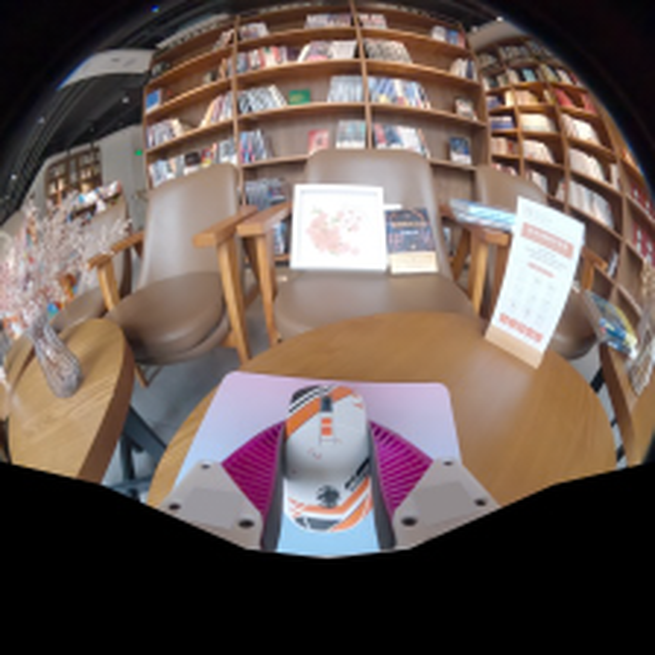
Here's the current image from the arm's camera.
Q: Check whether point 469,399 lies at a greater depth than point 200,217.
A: nope
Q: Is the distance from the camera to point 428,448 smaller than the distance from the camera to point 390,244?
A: yep
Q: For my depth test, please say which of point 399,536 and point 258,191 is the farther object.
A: point 258,191
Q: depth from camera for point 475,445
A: 202 millimetres
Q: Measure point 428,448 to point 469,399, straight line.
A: 84 millimetres
